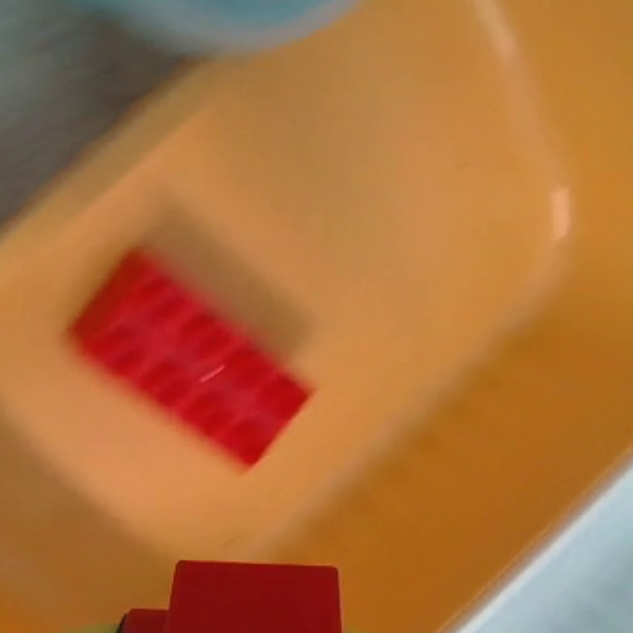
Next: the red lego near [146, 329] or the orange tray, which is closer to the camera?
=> The red lego is the nearer one.
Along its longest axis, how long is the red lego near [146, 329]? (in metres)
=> 0.065 metres.
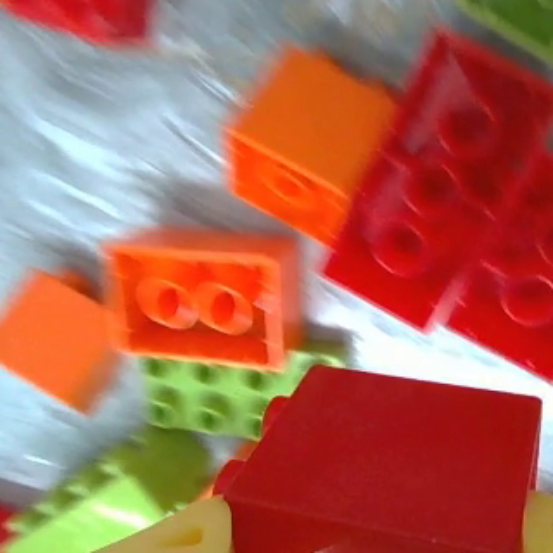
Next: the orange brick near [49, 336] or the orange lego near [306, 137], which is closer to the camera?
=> The orange lego is the nearer one.
